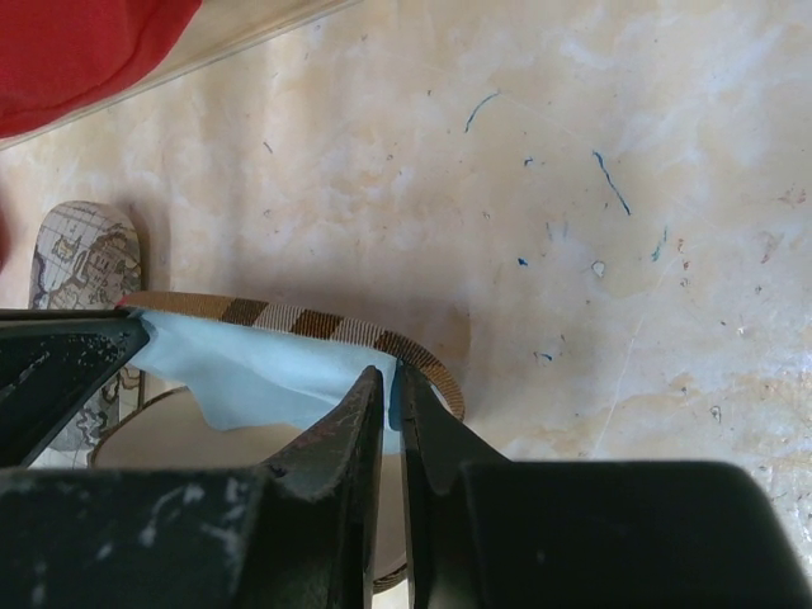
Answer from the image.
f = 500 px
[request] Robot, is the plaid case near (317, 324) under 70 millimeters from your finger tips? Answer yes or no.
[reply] yes
